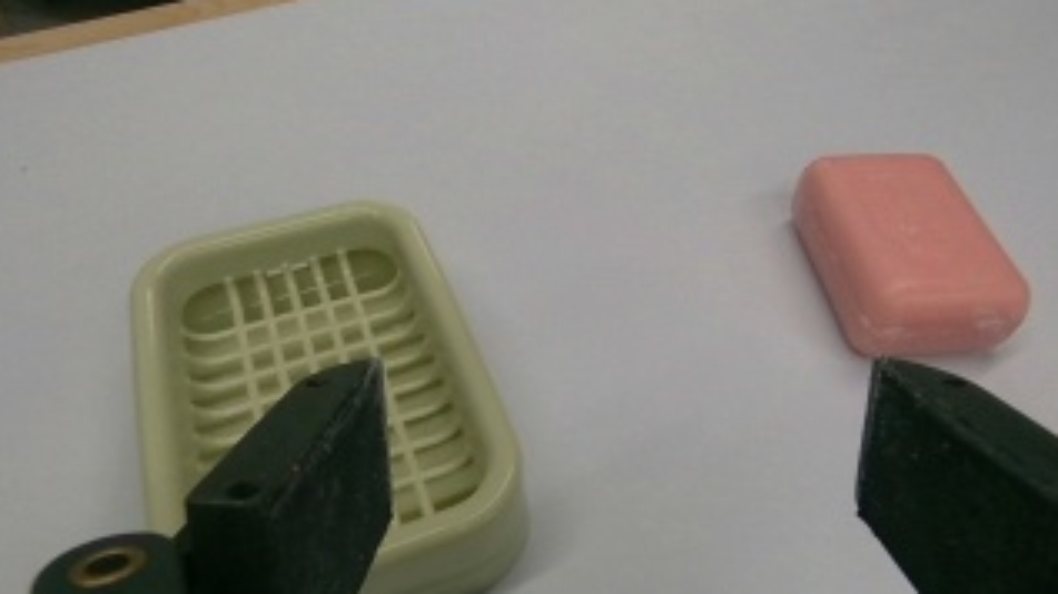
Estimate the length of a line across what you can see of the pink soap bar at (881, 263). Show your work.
Actual size ≈ 5.5 cm
Edges: (824, 290), (979, 219)
Size in the image = √((979 - 824)² + (290 - 219)²) = 170 px
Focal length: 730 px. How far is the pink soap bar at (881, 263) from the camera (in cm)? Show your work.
Depth = focal length · actual size / size in the image = 730 · 5.5 / 170 = 23.6 cm
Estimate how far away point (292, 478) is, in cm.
7.1
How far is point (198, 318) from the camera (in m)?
0.22
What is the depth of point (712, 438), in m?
0.21
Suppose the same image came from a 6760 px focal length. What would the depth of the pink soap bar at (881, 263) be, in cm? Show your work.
Depth = focal length · actual size / size in the image = 6760 · 5.5 / 170 = 218.7 cm
